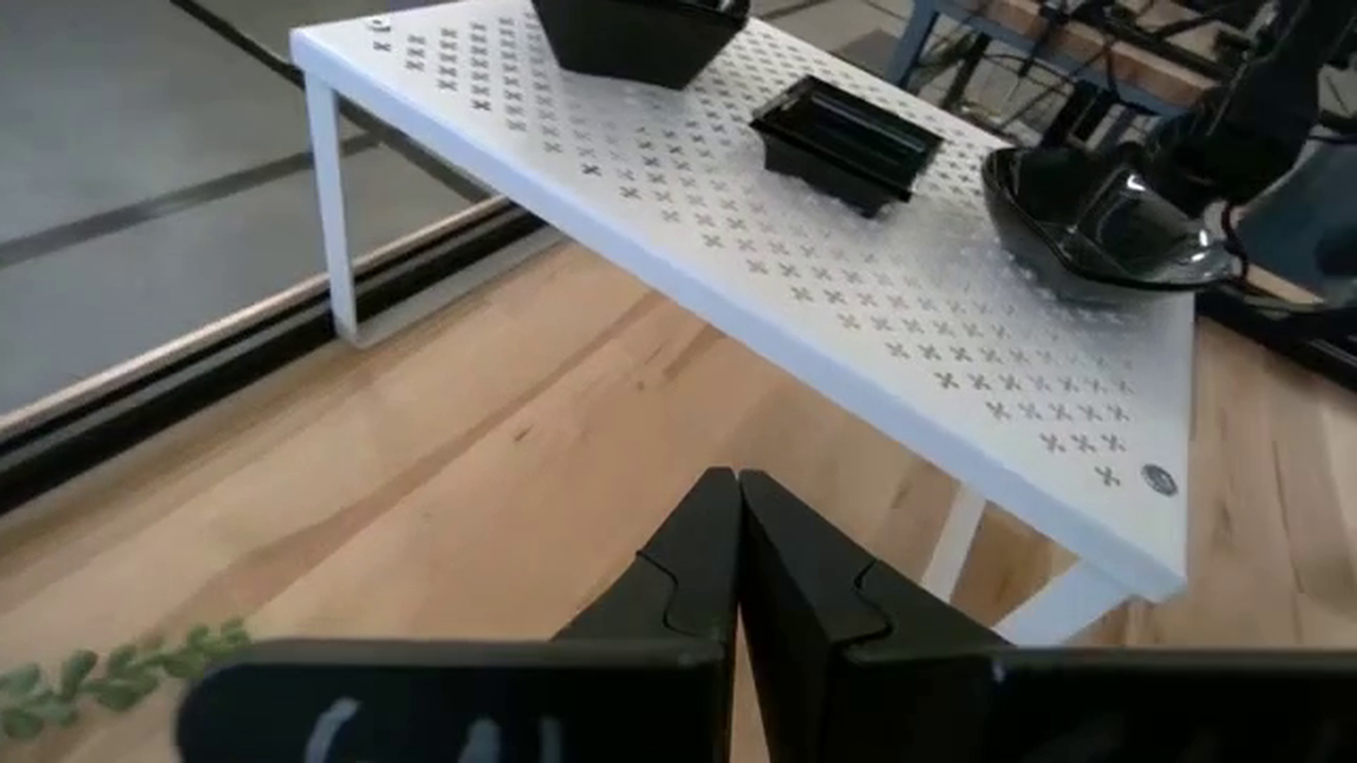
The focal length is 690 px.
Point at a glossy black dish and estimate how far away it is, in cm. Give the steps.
Pixel: (840, 145)
Edges: (760, 108), (913, 181)
Size in pixels = √((913 − 760)² + (181 − 108)²) = 170 px
Real size ≈ 5.9 cm
Depth = focal length × real size / size in pixels = 690 × 5.9 / 170 = 23.9 cm
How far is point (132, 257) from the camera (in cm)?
140.8
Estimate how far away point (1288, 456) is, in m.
0.493
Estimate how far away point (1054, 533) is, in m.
0.174
